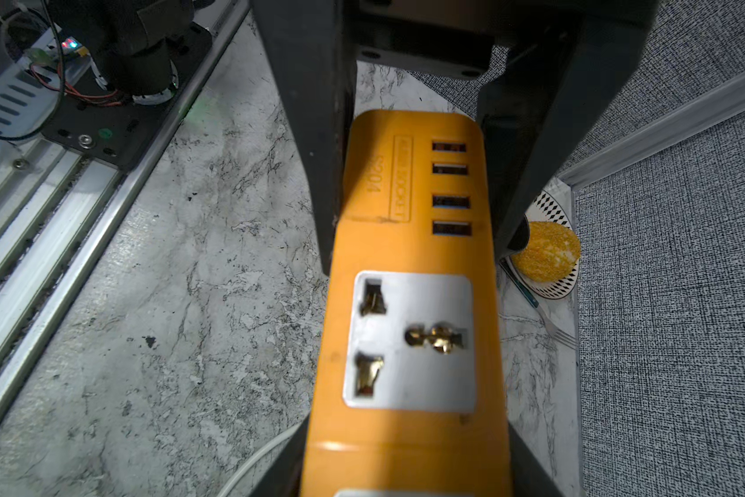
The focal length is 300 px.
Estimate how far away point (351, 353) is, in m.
0.071
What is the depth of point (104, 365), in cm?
26.2
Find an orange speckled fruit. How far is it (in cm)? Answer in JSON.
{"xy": [547, 258], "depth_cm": 50.2}
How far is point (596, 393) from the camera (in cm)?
57.2
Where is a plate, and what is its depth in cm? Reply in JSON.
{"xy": [545, 210], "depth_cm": 60.7}
